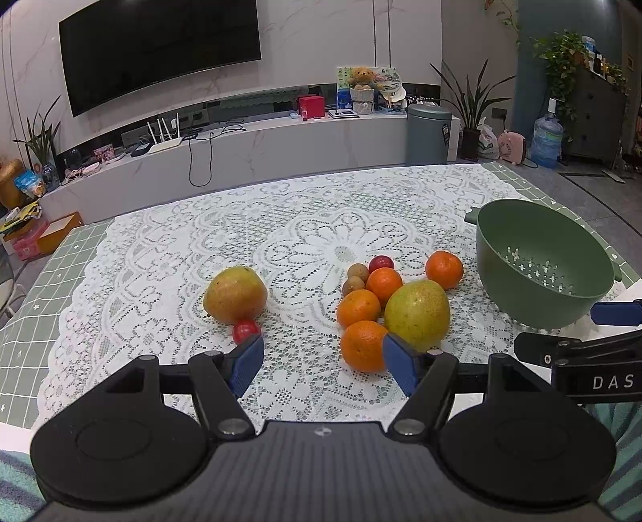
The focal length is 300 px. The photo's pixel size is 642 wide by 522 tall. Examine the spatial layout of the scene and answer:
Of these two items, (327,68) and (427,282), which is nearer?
(427,282)

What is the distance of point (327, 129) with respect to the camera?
5.001 feet

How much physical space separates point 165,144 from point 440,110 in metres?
1.55

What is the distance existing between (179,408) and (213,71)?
1774 millimetres

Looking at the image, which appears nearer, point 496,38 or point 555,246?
point 555,246

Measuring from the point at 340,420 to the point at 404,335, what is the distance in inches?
3.66

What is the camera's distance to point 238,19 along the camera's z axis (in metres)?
1.15

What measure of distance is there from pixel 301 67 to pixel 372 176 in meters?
1.34

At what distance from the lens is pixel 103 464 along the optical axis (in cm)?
3.8

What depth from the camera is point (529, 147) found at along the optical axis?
1.96 meters

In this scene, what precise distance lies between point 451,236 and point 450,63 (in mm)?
1904

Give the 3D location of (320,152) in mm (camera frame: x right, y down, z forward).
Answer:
(-9, -647, 1600)

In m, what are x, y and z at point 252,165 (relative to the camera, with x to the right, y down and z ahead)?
(-0.385, -0.566, 1.555)

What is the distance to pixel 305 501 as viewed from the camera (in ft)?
0.13

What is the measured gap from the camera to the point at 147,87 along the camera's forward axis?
130.5 centimetres

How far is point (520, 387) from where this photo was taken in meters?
0.07

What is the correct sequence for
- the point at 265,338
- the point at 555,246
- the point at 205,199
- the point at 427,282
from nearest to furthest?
1. the point at 427,282
2. the point at 265,338
3. the point at 555,246
4. the point at 205,199

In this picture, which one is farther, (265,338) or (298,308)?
(298,308)

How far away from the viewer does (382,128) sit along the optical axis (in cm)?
157.4

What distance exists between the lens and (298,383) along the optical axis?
0.26m

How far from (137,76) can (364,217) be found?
5.446 ft

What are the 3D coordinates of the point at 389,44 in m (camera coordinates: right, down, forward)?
(0.422, -1.407, 1.469)

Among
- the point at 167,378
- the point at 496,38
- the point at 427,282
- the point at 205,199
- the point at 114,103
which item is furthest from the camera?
the point at 496,38
